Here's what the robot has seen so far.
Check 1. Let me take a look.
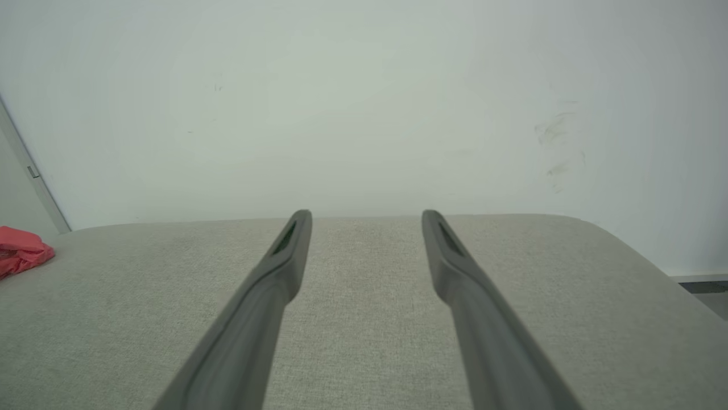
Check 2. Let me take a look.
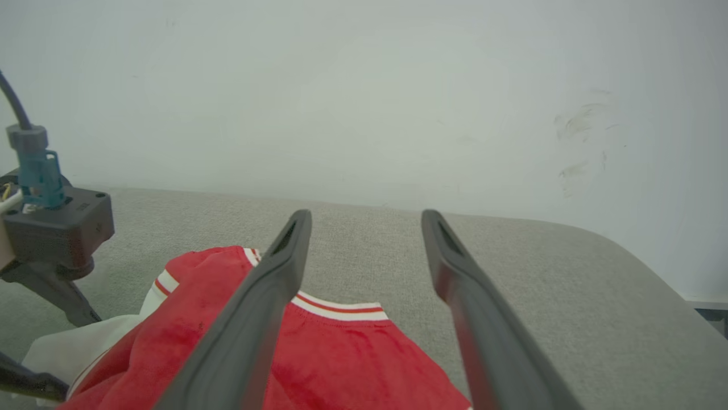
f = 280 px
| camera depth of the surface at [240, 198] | 0.42 m |
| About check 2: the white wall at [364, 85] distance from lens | 0.49 m |
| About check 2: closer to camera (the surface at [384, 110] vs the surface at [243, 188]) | the surface at [384, 110] |
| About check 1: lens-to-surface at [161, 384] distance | 0.23 m |
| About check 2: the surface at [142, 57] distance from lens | 0.51 m |
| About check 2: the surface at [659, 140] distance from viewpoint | 0.47 m |
